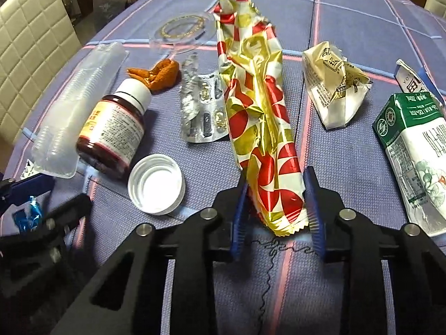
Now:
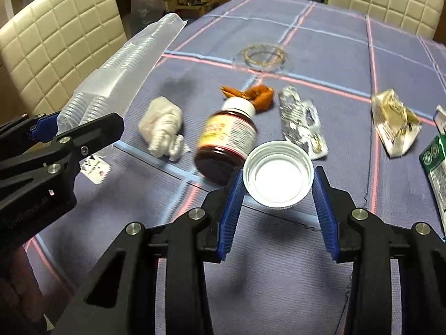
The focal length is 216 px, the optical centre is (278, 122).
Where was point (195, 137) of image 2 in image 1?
hidden
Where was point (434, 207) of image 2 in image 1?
[396, 195]
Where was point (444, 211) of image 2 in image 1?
[409, 201]
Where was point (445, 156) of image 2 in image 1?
[406, 124]
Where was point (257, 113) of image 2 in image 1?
[161, 91]
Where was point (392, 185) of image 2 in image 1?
[329, 167]
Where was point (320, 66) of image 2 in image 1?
hidden
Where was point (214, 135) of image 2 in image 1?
[88, 124]
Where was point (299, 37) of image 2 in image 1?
hidden
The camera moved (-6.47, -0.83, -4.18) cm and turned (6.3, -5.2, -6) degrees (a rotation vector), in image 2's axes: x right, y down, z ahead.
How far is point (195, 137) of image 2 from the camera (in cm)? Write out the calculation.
In image 1: hidden, so can't triangulate
Depth ≈ 20.0 cm
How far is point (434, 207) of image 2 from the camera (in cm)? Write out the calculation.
In image 1: (396, 195)
Lens distortion: too large to triangulate
Depth ≈ 16.1 cm
